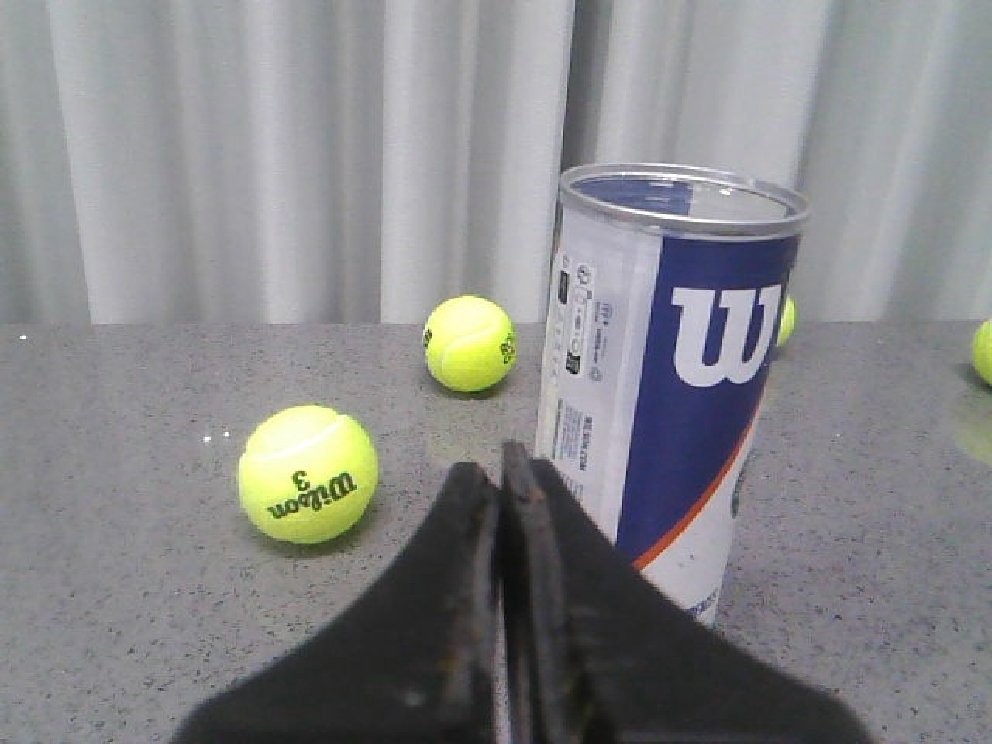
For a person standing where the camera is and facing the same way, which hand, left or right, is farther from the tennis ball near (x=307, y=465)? Right
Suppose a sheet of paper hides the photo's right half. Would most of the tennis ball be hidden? No
